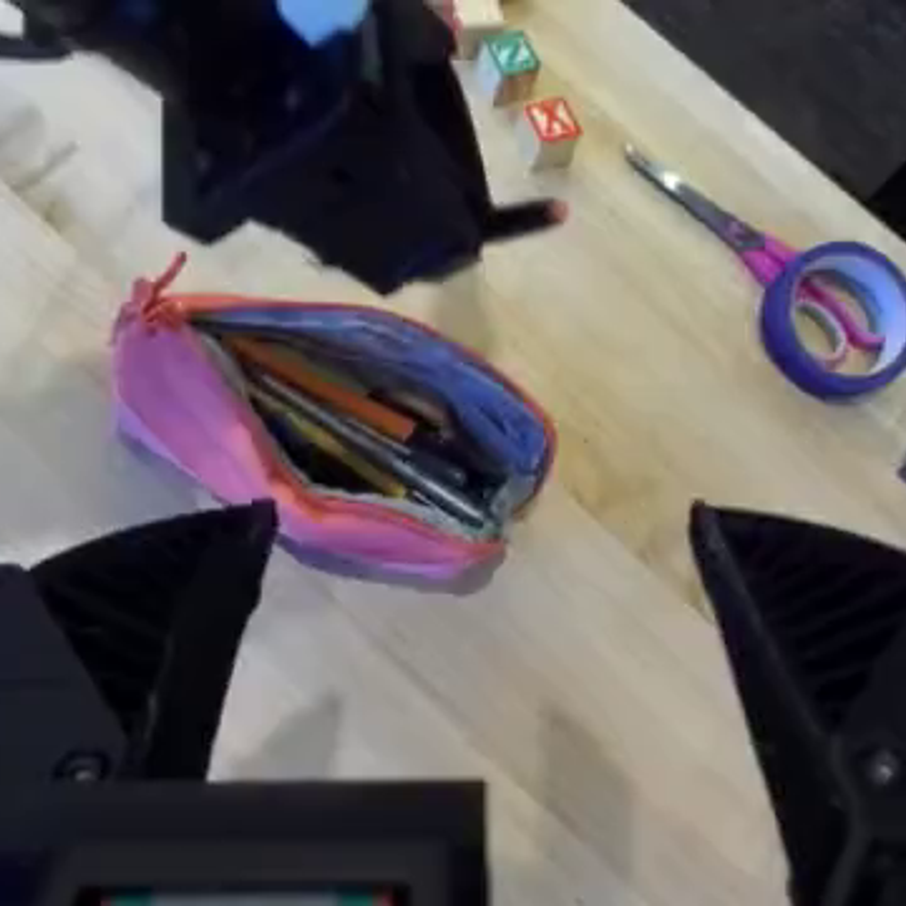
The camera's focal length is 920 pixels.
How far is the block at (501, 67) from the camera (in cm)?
58.4
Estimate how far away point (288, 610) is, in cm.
47.0
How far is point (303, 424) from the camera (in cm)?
47.1
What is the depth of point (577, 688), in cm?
48.7
